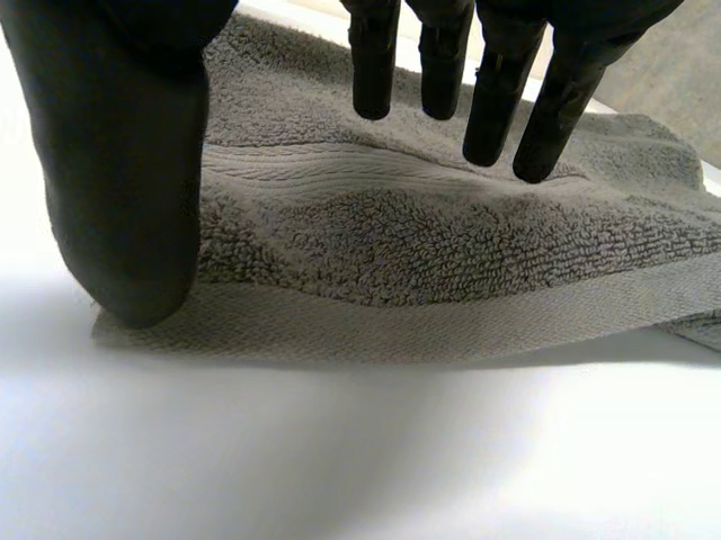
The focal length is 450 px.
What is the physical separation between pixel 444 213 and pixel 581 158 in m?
0.176

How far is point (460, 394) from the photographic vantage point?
12.1cm

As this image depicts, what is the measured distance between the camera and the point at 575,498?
10.8cm

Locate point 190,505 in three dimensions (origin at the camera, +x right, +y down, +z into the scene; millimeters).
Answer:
(-33, 48, 88)

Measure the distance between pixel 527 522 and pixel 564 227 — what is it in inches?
3.50

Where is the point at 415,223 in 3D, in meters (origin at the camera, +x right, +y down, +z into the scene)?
(0.019, -0.014, 0.144)

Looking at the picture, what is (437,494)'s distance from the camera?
10.0cm

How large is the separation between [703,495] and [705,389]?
0.150 feet

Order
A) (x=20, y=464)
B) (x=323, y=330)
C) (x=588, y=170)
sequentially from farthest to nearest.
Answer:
(x=588, y=170)
(x=323, y=330)
(x=20, y=464)

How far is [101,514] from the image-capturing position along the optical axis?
8.2 cm

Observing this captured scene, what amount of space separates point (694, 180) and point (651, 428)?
0.301 meters

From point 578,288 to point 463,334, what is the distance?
4.1 centimetres

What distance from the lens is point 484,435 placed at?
0.375 feet

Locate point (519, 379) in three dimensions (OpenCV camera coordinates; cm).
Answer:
(4.8, 3.3, 13.0)

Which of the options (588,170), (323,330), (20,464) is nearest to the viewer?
(20,464)

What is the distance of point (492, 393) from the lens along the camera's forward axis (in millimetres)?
124

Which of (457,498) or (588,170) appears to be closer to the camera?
(457,498)

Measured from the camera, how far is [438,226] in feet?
0.470

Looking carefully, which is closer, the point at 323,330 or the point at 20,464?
the point at 20,464

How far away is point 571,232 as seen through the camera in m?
0.144

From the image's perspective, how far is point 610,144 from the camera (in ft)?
1.038

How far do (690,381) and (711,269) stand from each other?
0.129 feet

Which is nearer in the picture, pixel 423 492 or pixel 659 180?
pixel 423 492
